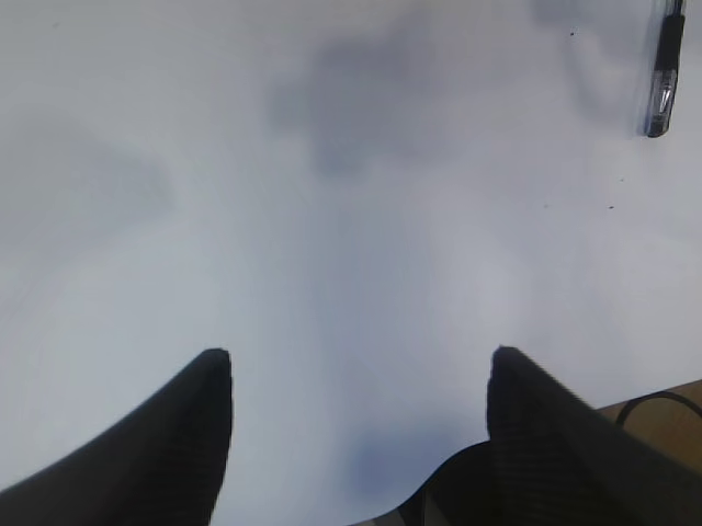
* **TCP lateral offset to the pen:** Right 0.172 m
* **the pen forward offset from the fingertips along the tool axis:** 0.220 m
